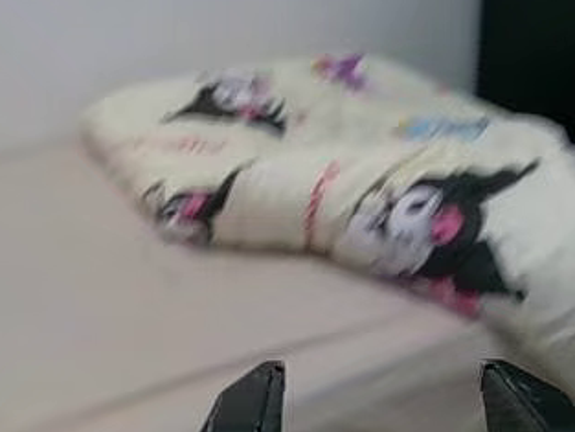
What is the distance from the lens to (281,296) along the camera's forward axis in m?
0.86

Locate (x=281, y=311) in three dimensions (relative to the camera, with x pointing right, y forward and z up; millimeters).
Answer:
(-6, 830, -108)

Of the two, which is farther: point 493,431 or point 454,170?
point 454,170

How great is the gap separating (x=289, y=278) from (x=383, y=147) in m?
0.19

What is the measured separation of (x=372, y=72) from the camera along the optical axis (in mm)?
1432

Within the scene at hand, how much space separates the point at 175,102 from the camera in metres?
1.28

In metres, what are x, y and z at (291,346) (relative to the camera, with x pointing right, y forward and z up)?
(0.004, 0.776, -0.138)

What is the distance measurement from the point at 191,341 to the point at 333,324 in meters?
0.15

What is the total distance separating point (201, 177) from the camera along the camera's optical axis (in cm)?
101.7

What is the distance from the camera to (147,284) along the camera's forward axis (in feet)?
2.94

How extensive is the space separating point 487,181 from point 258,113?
1.753 feet

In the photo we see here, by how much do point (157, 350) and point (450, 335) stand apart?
1.030 ft

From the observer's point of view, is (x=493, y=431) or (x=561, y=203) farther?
(x=561, y=203)

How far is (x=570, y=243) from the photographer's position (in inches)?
29.87

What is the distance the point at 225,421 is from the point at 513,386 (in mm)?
40

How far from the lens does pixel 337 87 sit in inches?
54.43

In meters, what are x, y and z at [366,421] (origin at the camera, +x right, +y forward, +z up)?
(0.080, 0.741, -0.209)

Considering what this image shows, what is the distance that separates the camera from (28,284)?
907mm

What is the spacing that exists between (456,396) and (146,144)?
611 mm

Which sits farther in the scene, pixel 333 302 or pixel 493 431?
pixel 333 302

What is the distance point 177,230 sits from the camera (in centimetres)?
96.9
